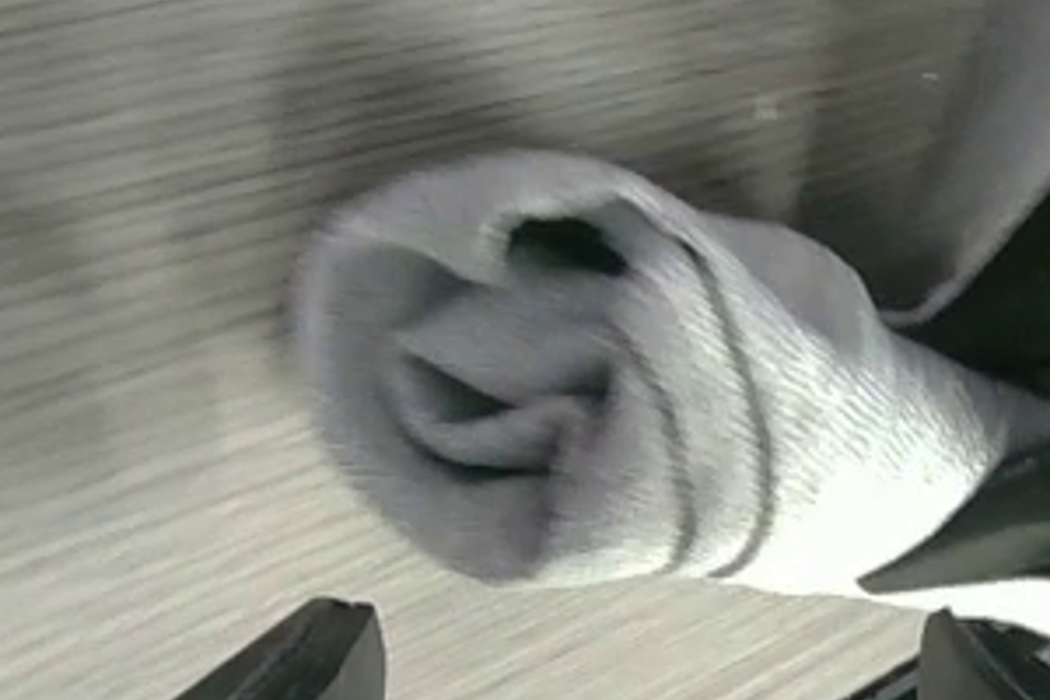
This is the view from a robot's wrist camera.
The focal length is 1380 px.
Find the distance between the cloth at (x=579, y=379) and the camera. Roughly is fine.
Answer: approx. 17 cm
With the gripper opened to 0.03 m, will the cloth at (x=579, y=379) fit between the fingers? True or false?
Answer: false
